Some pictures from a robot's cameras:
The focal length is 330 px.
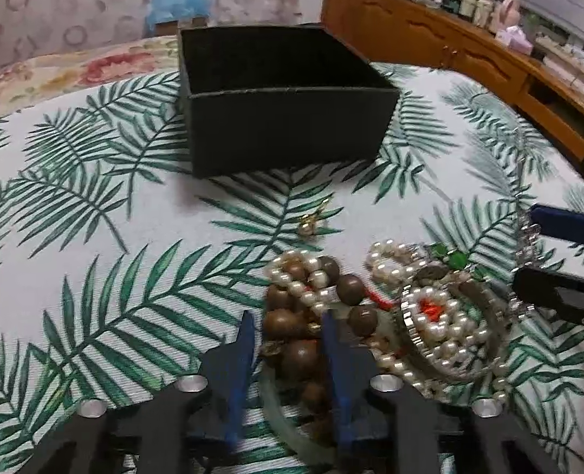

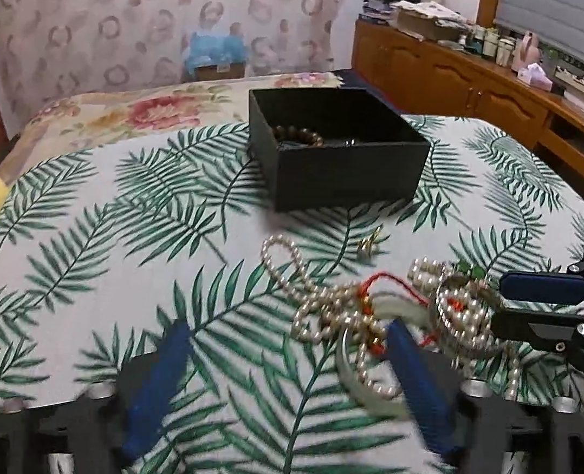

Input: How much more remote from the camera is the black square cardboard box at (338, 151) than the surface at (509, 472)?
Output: 4.4 in
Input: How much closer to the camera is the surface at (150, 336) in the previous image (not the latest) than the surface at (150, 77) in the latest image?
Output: 64.0 in
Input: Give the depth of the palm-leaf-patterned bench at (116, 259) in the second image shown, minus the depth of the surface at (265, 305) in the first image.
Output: 2.5 in
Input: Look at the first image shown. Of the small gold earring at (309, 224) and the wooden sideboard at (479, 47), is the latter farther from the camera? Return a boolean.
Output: true
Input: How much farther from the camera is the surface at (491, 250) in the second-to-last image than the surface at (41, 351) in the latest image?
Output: 1.5 in
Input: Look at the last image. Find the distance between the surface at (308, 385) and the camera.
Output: 6.3 in
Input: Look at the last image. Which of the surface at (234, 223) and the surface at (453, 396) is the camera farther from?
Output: the surface at (234, 223)
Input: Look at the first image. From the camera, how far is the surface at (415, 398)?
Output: 2.8 in
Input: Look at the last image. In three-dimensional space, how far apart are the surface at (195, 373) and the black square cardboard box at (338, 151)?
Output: 6.7 in
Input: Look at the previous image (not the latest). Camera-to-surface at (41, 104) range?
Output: 9.2 in
